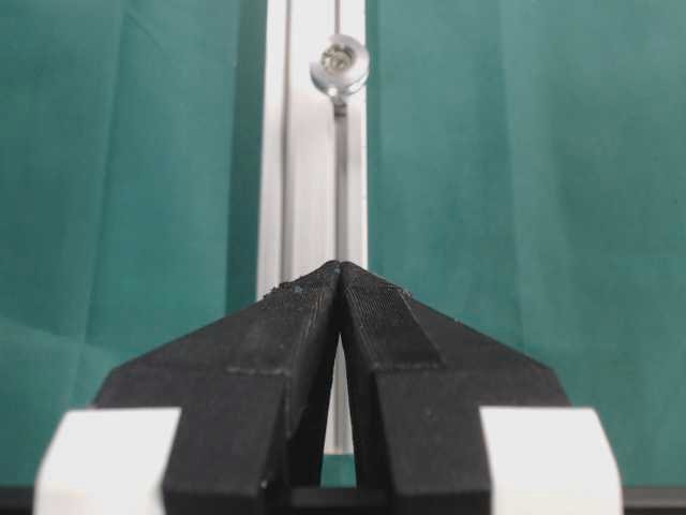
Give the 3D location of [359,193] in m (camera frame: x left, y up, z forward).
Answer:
(-0.016, 0.033, 0.382)

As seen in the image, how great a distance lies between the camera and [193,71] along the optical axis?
1.380 ft

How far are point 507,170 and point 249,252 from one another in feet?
0.51

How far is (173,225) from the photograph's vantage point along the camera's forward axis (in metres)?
0.39

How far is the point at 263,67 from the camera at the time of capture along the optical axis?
421mm

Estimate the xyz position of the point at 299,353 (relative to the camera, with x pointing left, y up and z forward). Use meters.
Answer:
(0.003, -0.011, 0.073)

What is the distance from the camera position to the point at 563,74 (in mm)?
422

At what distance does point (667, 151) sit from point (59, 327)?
0.36 metres

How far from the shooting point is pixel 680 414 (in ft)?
1.16

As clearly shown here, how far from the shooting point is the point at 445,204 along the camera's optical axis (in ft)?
1.28

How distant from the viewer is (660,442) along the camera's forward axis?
13.82 inches

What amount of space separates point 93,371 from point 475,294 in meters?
0.21

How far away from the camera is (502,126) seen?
0.41m

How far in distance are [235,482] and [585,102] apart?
16.25 inches

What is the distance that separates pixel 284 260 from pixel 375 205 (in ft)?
0.20

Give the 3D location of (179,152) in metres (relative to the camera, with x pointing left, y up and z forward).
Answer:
(0.089, 0.059, 0.403)

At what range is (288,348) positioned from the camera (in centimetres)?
7.2

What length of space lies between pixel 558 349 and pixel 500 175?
104mm
